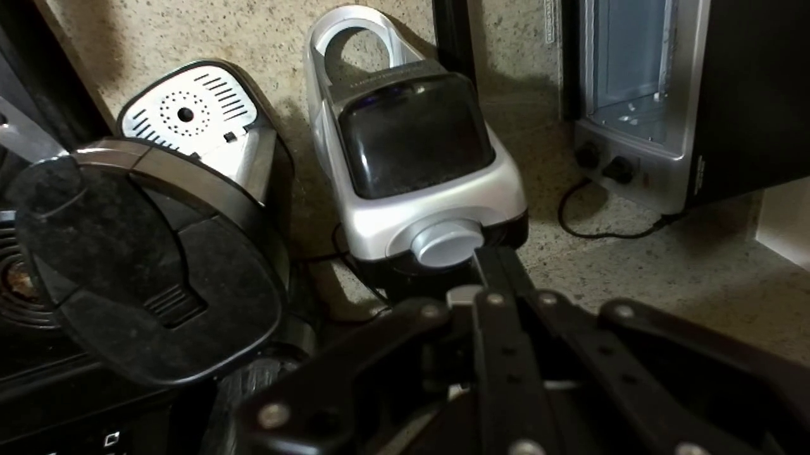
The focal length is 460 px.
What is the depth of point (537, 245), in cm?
80.8
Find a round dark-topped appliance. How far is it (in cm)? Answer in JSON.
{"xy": [165, 265], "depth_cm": 33.7}
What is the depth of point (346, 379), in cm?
9.4
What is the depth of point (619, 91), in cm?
66.7
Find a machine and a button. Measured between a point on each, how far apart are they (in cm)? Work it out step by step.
Machine: at (417, 135), depth ≈ 25.3 cm
Button: at (448, 242), depth ≈ 24.9 cm
Gap across the image ≈ 6.1 cm
Depth gap = 25.3 - 24.9 = 0.4 cm
Total distance = √(gap across the image² + depth gap²) = √(6.1² + 0.4²) = 6.1 cm
